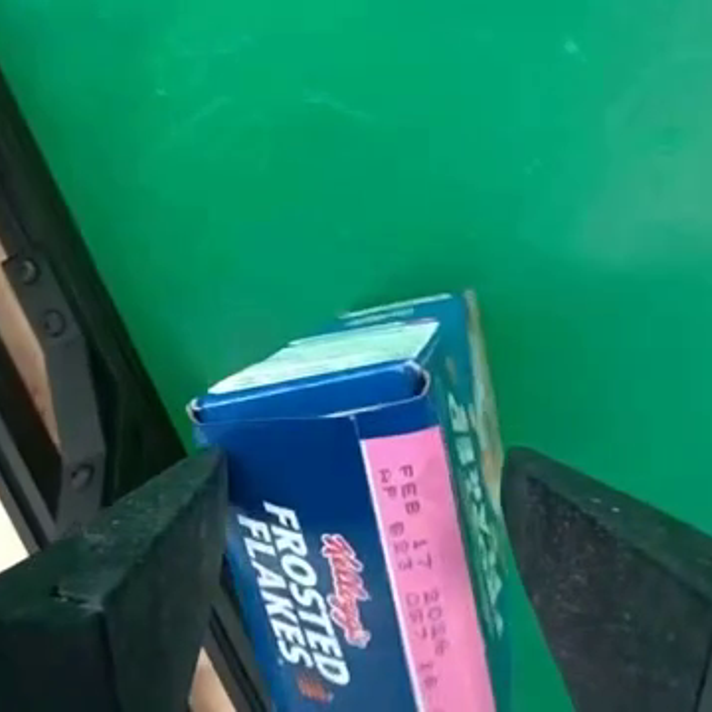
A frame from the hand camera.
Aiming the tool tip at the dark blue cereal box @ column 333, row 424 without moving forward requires 0.007 meters left and 0.016 meters up.
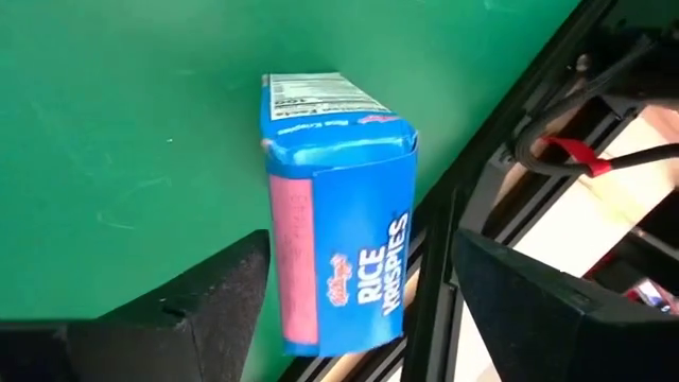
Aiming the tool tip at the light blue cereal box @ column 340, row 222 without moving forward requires 0.009 meters left and 0.013 meters up.
